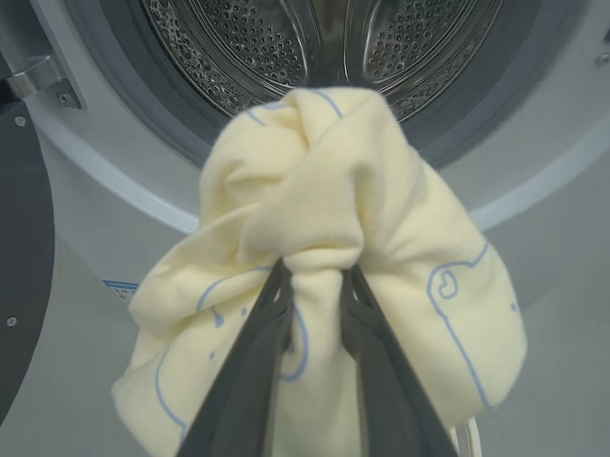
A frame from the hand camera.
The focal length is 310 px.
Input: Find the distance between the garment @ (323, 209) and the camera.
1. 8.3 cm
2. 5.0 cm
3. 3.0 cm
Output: 1. 8.3 cm
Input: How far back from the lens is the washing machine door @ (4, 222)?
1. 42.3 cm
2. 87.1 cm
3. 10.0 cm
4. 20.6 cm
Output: 4. 20.6 cm
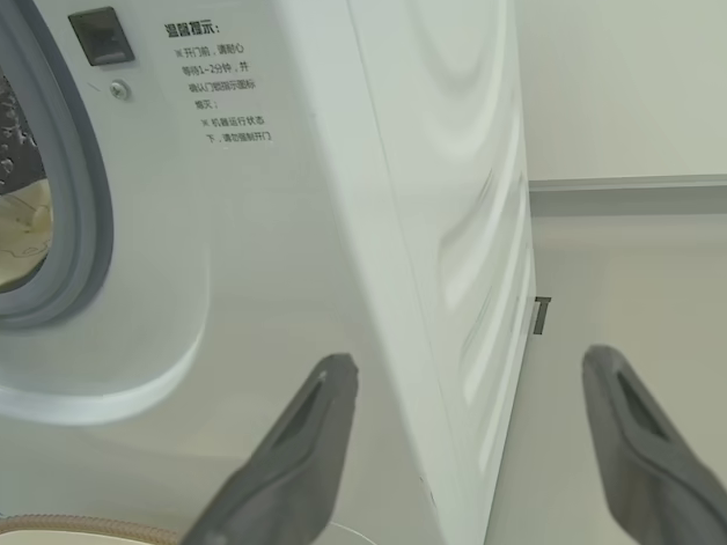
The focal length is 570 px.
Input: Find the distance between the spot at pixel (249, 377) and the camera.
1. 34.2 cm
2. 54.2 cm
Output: 1. 34.2 cm
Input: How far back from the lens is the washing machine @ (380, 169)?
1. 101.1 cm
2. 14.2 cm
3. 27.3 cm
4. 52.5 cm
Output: 3. 27.3 cm
